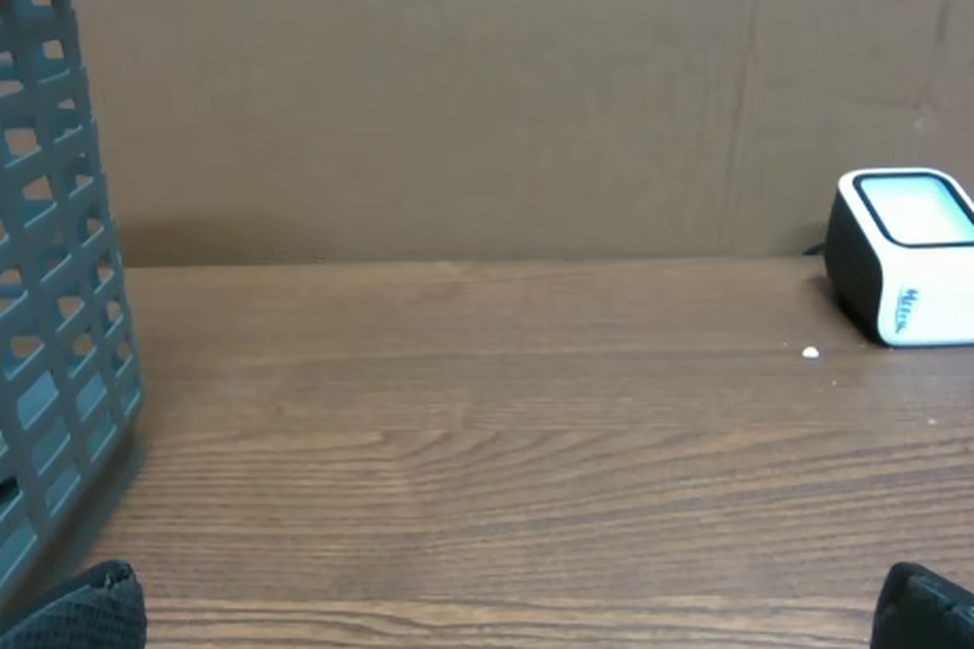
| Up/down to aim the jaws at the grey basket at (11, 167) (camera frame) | up |
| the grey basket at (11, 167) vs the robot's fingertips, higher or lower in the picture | higher |
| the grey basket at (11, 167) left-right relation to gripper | left |
